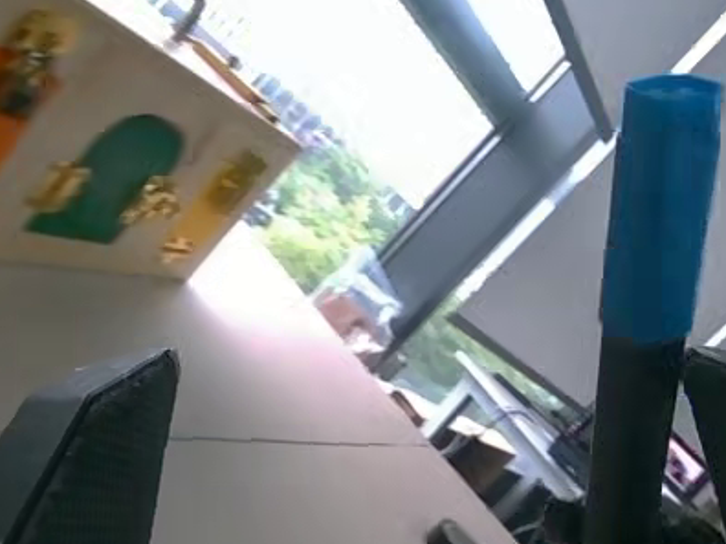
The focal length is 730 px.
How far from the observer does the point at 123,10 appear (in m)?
0.351

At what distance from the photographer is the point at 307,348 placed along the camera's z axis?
2.201 ft

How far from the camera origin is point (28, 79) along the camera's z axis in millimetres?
295

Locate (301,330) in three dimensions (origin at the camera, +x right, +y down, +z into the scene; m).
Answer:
(-0.060, 0.059, 0.709)

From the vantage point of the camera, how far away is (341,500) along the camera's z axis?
1.450 feet

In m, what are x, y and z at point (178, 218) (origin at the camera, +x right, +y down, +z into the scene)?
(-0.115, -0.032, 0.460)

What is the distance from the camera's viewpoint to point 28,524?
5.9cm

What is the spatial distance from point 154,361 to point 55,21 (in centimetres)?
23.5

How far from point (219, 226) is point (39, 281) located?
153 millimetres

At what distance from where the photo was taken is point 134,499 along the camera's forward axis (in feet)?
0.265

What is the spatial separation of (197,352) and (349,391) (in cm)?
22.1

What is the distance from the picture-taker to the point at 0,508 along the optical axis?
0.060m

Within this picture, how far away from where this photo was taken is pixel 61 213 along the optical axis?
14.48 inches

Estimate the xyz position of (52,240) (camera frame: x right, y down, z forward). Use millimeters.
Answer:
(-161, -16, 379)

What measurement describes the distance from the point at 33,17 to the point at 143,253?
0.678ft

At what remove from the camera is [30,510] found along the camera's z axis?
60 mm
